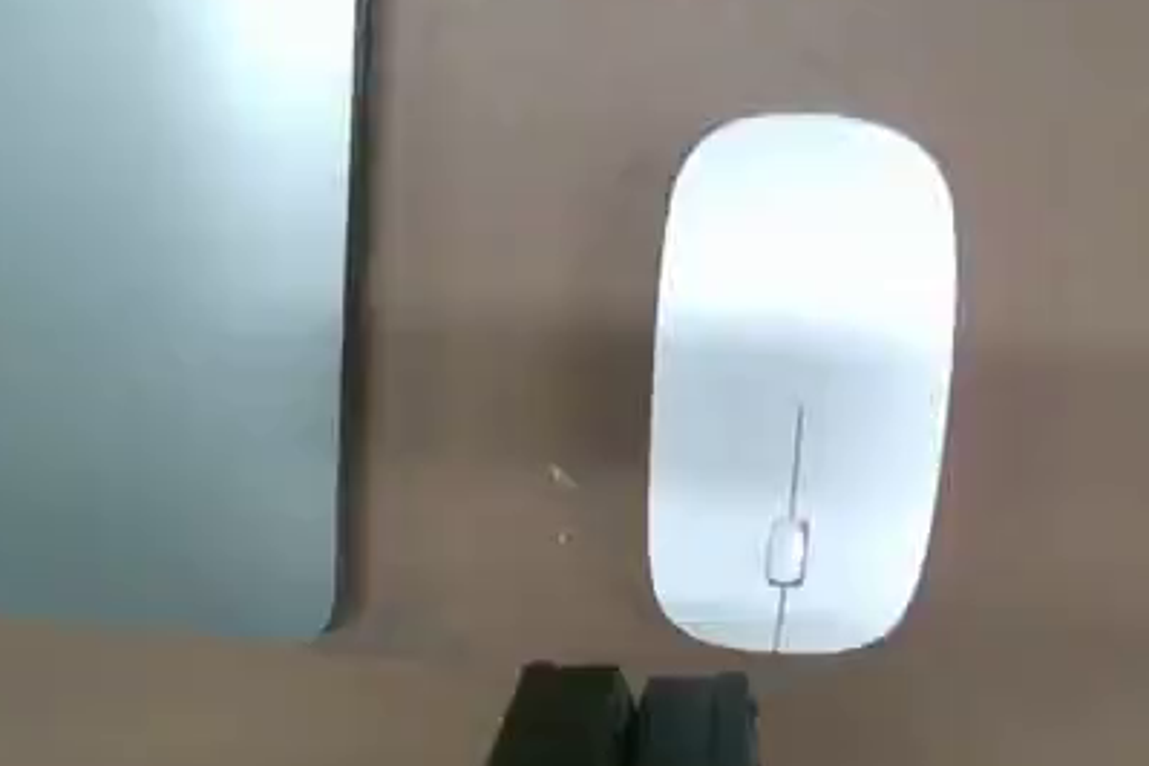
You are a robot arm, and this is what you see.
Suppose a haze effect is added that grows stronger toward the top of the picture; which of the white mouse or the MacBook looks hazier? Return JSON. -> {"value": "the MacBook"}
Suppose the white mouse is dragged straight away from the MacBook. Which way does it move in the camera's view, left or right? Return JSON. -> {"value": "right"}
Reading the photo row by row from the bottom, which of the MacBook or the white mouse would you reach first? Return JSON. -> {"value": "the white mouse"}
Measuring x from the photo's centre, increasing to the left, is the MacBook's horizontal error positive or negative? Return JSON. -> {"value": "positive"}
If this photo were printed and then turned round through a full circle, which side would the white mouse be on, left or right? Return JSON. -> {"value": "right"}
